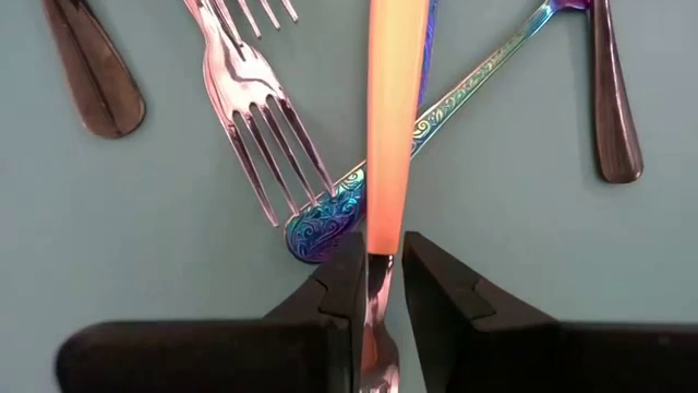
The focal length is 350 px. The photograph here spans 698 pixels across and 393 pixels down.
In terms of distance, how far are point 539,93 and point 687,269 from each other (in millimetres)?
104

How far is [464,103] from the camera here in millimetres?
138

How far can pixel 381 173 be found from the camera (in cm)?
12.2

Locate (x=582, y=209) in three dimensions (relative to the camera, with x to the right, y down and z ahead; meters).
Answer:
(0.099, 0.005, 0.147)

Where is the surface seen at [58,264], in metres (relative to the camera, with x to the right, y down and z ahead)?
(-0.098, 0.023, 0.118)

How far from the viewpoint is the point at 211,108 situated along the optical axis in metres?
0.12

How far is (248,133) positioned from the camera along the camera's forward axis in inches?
4.99

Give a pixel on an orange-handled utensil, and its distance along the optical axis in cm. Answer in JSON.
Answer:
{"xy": [393, 121], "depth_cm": 12.0}

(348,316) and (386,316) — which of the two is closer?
(348,316)

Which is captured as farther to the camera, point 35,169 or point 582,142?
point 582,142

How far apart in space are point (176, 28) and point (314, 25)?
0.160ft

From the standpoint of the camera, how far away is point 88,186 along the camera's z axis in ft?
0.39

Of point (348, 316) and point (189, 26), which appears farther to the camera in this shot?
point (189, 26)

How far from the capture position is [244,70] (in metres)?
0.13

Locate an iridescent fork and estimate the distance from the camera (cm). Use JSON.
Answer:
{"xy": [360, 197], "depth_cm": 13.1}

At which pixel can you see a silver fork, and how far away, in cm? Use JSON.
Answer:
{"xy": [241, 81], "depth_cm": 12.6}

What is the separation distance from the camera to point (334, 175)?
13.0cm

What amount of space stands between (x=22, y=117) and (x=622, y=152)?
0.744 feet

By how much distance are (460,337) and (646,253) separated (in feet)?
0.45

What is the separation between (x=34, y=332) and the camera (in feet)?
0.38
